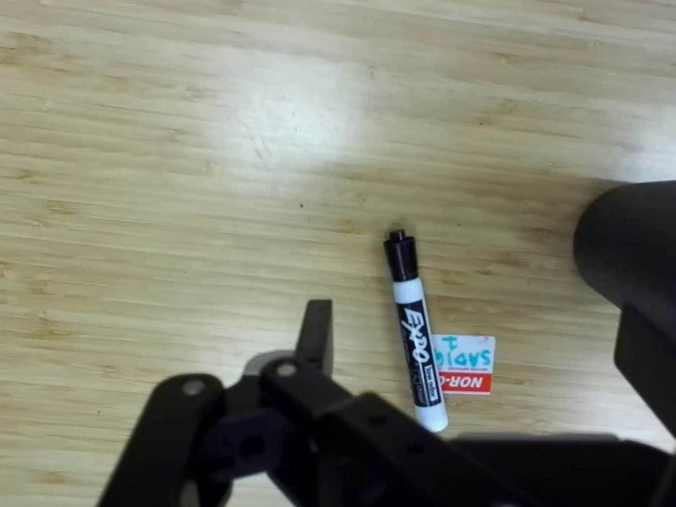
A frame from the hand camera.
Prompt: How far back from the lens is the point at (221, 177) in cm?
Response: Roughly 30.0 centimetres from the viewpoint.

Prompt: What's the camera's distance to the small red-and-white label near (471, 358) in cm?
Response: That's 31.6 centimetres.

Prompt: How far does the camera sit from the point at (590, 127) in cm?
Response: 28.8 centimetres.

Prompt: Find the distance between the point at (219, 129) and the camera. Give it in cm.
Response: The depth is 29.5 centimetres.

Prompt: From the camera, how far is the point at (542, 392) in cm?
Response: Close to 31.9 centimetres.

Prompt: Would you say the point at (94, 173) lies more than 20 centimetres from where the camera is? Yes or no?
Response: yes

